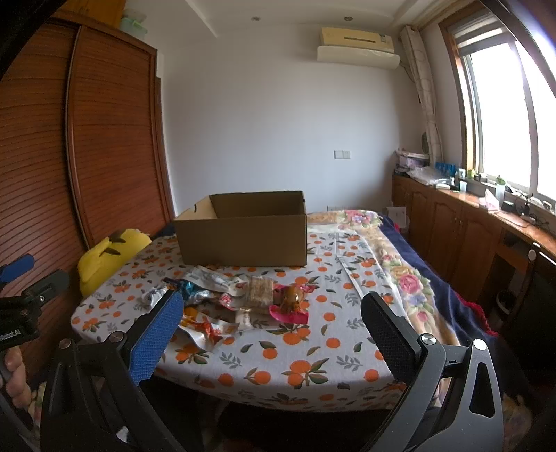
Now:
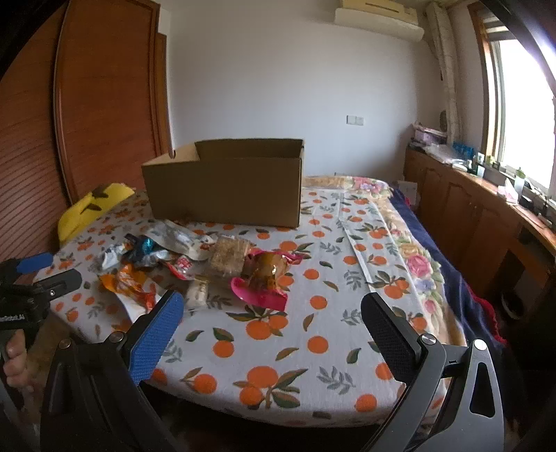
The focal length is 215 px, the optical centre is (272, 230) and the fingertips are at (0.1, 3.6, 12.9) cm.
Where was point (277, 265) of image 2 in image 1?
[298, 294]
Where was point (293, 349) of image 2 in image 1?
[317, 348]
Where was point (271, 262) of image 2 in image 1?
[294, 292]
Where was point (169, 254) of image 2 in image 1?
[211, 293]
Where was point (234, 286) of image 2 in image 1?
[271, 311]
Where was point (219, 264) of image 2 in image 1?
[257, 297]
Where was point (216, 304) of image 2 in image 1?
[257, 325]
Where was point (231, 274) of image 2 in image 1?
[267, 304]
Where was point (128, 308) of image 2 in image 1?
[192, 336]
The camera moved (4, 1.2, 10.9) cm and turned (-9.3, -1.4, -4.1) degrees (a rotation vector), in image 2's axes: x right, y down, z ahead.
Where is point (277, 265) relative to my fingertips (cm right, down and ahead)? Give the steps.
Match in image 1: (298, 294)
Lens distortion: small
With the camera's turn undone = (298, 294) rotated by (9.3, 1.4, 4.1) degrees = (299, 259)
Disparity in x = 299 - 277 = 22 px
Pixels from centre = 299 - 272 = 27 px
Depth = (focal length * move right - pixels from centre * move ahead) / disparity = (215 * 4 - 27 * 10.9) / 22 = (860 - 294.3) / 22 = 565.7 / 22 = 25.7 cm
Right of the camera = (x - centre x) * depth / focal length = (277 - 272) * 25.7 / 215 = 0.6 cm
Down from the camera = (y - centre y) * depth / focal length = (265 - 230) * 25.7 / 215 = 4.2 cm
Offset = (right, down, depth) - fingertips = (0.6, 4.2, 25.7) - (0.1, 3.6, 12.9) = (0.5, 0.6, 12.8) cm
Between the fingers? no
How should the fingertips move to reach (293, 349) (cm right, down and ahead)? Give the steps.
Match in image 1: (317, 348)
Lens distortion: too large to triangulate
Estimated depth ≈ 18.2 cm
Right of the camera ≈ 2.0 cm
Down from the camera ≈ 11.5 cm
Offset = (right, down, depth) - fingertips = (2.0, 11.5, 18.2) - (0.1, 3.6, 12.9) = (1.9, 7.9, 5.3) cm
Between the fingers? no
